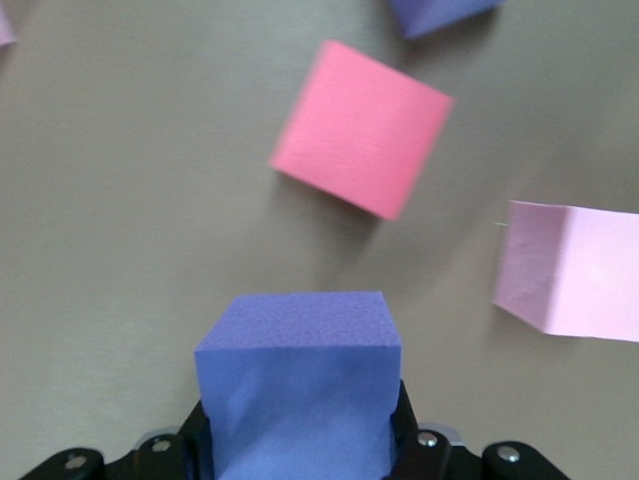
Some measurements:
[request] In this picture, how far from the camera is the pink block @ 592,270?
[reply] Approx. 20.3cm.
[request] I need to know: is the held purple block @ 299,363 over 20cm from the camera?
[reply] Nope.
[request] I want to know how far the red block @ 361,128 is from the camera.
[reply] Approx. 19.0cm.
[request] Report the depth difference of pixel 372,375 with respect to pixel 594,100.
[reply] Approx. -12.2cm.
